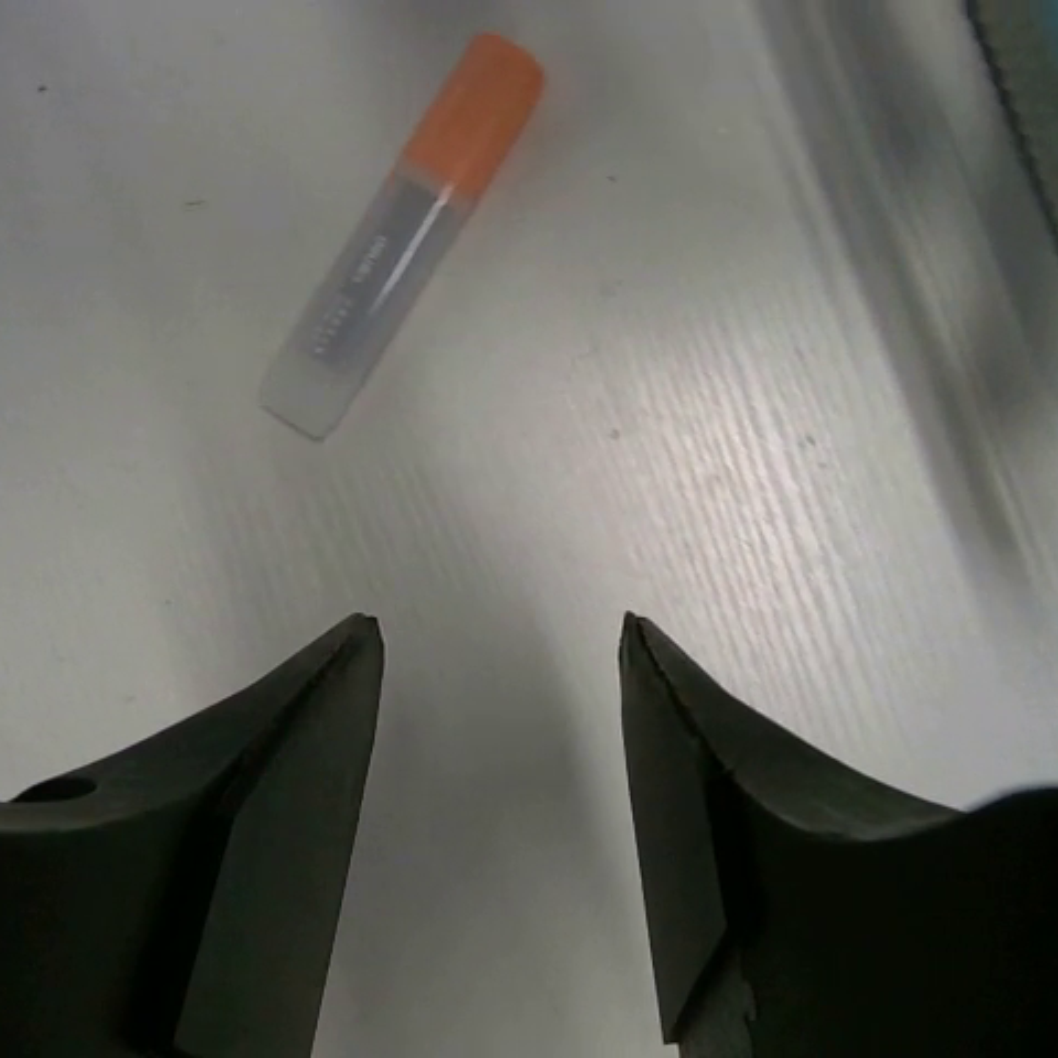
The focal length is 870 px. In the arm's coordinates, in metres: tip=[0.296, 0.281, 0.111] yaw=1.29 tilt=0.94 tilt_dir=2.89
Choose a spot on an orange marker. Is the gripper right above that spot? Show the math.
Orange marker: at (459, 144)
Where the gripper would land: (526, 618)
Offset right in the image ≈ -0.018 m
Offset up in the image ≈ 0.126 m
Image right, in the arm's axes = (cos(yaw), sin(yaw)) = (cos(1.29), sin(1.29)) = (0.277, 0.961)
Image up, in the arm's axes = (-sin(yaw), cos(yaw)) = (-0.961, 0.277)
Move = offset right × image right + offset up × image up = -0.018 × (0.277, 0.961) + 0.126 × (-0.961, 0.277) = (-0.126, 0.018) m
Target = tip + move = (0.296, 0.281) + (-0.126, 0.018) = (0.170, 0.299) m
Length of the move = √((-0.126)² + 0.018²) = 0.127 m
Lined up (within 0.02 m)? 0.127 ≥ 0.02, so no
